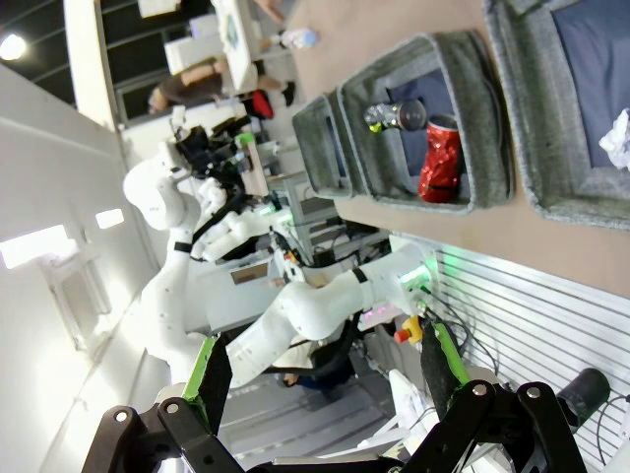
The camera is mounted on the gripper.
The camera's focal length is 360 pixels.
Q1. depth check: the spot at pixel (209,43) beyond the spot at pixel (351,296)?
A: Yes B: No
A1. A

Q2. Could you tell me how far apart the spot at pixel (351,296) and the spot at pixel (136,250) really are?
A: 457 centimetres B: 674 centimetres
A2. A

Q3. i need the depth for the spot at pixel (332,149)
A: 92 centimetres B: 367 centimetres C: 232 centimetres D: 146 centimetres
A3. A

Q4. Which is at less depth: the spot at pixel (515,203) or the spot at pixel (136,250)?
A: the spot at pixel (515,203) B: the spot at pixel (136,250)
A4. A

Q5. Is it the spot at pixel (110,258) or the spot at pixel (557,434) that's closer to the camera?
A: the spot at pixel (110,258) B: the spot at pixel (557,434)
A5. B

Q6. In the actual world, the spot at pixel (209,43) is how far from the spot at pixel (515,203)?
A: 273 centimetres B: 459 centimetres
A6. B

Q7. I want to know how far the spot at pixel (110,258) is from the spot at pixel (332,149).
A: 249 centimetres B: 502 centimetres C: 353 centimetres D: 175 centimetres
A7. C

